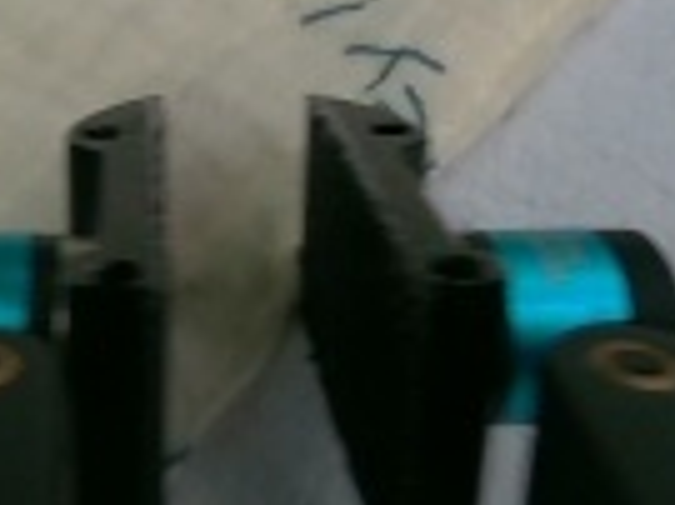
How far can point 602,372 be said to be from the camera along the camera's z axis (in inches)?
2.83

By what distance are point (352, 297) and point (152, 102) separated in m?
0.030

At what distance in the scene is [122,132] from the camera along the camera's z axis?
0.089m

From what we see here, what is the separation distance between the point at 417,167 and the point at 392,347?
0.060 ft

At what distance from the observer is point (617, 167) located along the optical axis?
123mm

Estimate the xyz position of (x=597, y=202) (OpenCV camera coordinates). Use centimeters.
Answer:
(2.6, -0.6, 12.1)

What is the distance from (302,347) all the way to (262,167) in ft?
0.066

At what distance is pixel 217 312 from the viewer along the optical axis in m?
0.109

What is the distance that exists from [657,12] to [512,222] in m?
0.033

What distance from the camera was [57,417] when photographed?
61 millimetres

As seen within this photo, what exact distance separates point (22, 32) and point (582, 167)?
0.063 meters

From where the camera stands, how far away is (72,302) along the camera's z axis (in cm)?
7.0

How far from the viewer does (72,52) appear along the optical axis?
0.393 ft

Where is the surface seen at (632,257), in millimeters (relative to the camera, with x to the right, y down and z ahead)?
(21, 0, 84)

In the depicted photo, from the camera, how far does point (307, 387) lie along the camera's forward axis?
10.9 centimetres

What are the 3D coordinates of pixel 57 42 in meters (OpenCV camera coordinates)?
(-0.032, -0.024, 0.120)

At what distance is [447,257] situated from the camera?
7.6 cm
